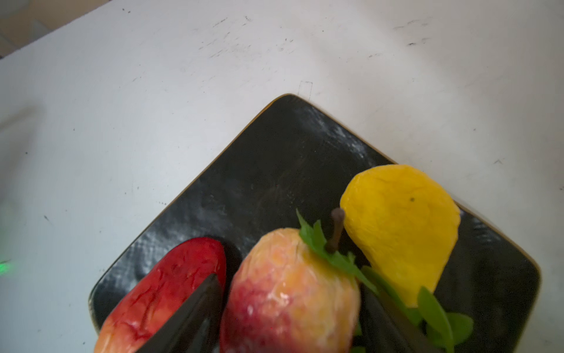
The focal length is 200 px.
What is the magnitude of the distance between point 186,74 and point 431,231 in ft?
0.816

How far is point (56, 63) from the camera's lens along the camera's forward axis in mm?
240

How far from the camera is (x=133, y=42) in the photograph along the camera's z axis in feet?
0.785

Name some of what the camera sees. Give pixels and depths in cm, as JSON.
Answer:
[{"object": "black plate", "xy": [274, 171], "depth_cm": 15.2}, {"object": "red-orange pear-shaped fruit", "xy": [290, 299], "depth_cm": 7.3}, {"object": "yellow fruit", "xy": [403, 226], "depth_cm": 8.8}, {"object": "red fruit", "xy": [171, 287], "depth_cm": 10.4}]

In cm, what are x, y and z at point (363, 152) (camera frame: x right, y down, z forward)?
(5.5, -1.3, 14.5)

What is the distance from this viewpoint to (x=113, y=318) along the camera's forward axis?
0.093 m

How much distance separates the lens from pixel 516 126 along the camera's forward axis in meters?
0.160

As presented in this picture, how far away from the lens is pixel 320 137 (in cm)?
15.3

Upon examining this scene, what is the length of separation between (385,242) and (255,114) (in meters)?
0.149

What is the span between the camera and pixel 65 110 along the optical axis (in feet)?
0.702

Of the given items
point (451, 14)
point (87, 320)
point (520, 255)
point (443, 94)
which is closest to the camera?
point (520, 255)

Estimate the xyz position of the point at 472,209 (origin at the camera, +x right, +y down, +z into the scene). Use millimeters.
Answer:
(134, 26, 143)

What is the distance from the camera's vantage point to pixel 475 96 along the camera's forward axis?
0.172m

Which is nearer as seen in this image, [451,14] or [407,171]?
[407,171]

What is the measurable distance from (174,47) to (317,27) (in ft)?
0.542

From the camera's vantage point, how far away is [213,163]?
0.154 m

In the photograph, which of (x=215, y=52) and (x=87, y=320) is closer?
(x=87, y=320)

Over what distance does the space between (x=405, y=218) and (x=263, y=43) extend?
0.215 meters
